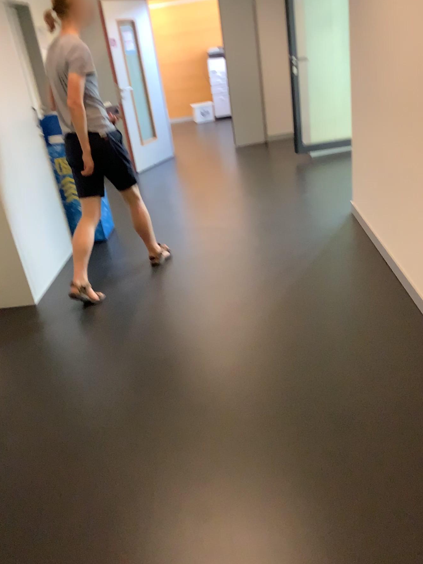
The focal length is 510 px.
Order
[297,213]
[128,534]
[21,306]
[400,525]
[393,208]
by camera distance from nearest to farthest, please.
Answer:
[400,525] < [128,534] < [393,208] < [21,306] < [297,213]

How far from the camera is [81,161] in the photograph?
314 cm

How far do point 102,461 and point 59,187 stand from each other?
265 cm

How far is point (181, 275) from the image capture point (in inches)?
137

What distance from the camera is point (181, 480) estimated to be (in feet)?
6.14

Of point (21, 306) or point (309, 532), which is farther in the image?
point (21, 306)

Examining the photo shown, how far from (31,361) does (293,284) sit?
158 centimetres

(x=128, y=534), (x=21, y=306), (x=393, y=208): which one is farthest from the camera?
(x=21, y=306)

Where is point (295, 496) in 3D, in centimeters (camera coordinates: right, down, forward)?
(29, 73, 173)

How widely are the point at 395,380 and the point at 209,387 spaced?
817mm

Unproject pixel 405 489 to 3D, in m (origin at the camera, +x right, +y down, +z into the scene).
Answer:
(0.65, 0.69, 1.70)

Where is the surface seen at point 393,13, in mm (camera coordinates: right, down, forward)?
(898, -1327, 2519)

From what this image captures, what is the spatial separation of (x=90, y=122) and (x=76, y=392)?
5.24 feet

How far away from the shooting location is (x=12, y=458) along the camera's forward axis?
6.88ft

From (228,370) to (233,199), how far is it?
8.90 ft

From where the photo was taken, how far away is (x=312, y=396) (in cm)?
218

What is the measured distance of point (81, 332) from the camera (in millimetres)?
2979

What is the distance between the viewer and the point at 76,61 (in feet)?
9.74

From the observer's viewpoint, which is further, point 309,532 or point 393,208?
point 393,208

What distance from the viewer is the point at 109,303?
327 cm

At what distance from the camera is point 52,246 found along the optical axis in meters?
3.83

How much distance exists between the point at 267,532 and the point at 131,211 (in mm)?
2350

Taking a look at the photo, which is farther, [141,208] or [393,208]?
[141,208]
